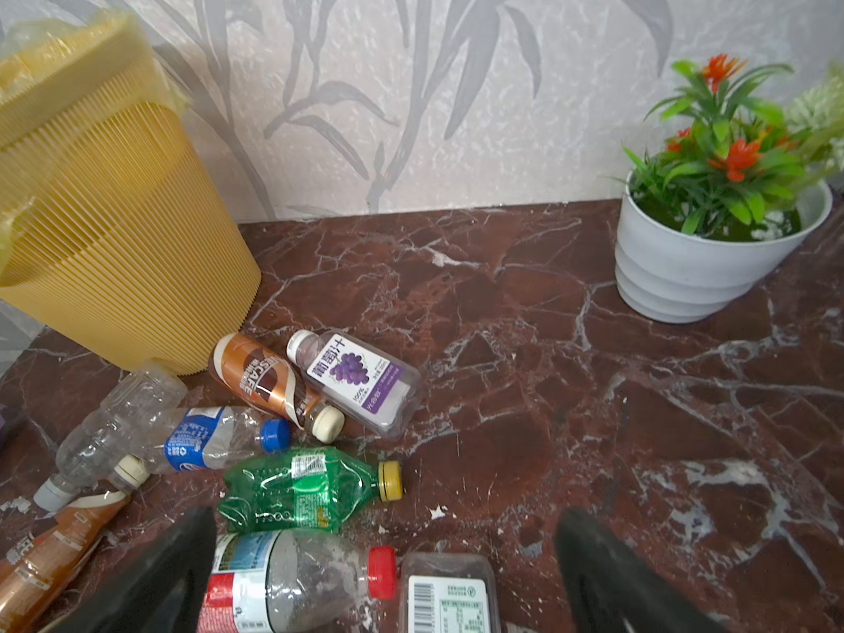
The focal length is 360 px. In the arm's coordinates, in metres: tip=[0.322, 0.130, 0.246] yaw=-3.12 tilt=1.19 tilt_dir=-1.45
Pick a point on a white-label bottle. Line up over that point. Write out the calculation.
White-label bottle: pixel (447, 597)
Going straight down, the gripper lands at: (449, 595)
Error right in the image ~ -0.001 m
Error up in the image ~ -0.001 m
Image right, in the arm's axes = (cos(yaw), sin(yaw)) = (cos(-3.12), sin(-3.12)) = (-1.000, -0.022)
Image up, in the arm's axes = (-sin(yaw), cos(yaw)) = (0.022, -1.000)
Move = error right * image right + error up * image up = -0.001 * (-1.000, -0.022) + (-0.001) * (0.022, -1.000) = (0.001, 0.001) m
New position = tip + move = (0.322, 0.130) + (0.001, 0.001) = (0.323, 0.131) m
Distance to move = sqrt(0.001**2 + 0.001**2) = 0.001 m
Lined up before the move (within 0.02 m)? 0.001 < 0.02, so yes
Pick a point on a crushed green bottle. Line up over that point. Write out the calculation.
Crushed green bottle: pixel (309, 488)
Going straight down, the gripper lands at: (449, 595)
Error right in the image ~ -0.111 m
Error up in the image ~ 0.074 m
Image right, in the arm's axes = (cos(yaw), sin(yaw)) = (cos(-3.12), sin(-3.12)) = (-1.000, -0.022)
Image up, in the arm's axes = (-sin(yaw), cos(yaw)) = (0.022, -1.000)
Move = error right * image right + error up * image up = -0.111 * (-1.000, -0.022) + 0.074 * (0.022, -1.000) = (0.113, -0.072) m
New position = tip + move = (0.322, 0.130) + (0.113, -0.072) = (0.435, 0.058) m
Distance to move = sqrt(0.113**2 + (-0.072)**2) = 0.134 m
Lined up before the move (within 0.02 m)? 0.134 >= 0.02, so no
